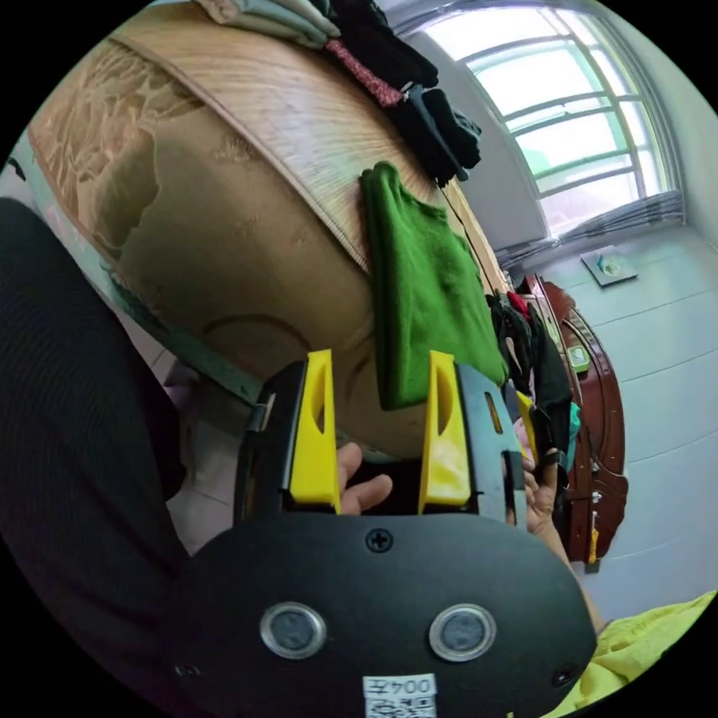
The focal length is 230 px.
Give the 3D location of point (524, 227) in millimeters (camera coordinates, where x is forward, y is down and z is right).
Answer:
(2031, -1539, 1878)

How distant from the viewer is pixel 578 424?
3.082 ft

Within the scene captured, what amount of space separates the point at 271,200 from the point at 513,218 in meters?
2.974

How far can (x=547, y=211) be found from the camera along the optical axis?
1854 mm

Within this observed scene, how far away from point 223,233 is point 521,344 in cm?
96.2

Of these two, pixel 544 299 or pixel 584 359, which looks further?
pixel 544 299

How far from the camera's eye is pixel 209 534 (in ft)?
1.501

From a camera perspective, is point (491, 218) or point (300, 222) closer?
point (300, 222)

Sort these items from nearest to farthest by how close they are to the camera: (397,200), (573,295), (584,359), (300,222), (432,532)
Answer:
1. (432,532)
2. (300,222)
3. (397,200)
4. (584,359)
5. (573,295)

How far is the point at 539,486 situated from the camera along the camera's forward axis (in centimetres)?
28.6

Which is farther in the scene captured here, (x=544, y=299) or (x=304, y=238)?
(x=544, y=299)

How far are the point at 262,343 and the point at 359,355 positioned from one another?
10.8 cm

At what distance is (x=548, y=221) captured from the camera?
6.367ft

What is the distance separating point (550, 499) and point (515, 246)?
2.986 metres

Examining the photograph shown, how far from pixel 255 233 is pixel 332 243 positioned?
0.066 m

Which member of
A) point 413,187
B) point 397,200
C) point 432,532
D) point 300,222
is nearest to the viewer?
point 432,532

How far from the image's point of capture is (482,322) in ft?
1.122

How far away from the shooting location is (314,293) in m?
0.210

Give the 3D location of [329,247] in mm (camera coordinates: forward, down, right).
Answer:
(192, -97, -27)

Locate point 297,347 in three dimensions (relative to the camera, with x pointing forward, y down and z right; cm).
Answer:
(24.7, -1.3, -6.6)

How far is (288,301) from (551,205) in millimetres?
3261

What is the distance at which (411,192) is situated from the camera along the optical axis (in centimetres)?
41.6

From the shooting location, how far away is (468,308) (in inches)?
12.55
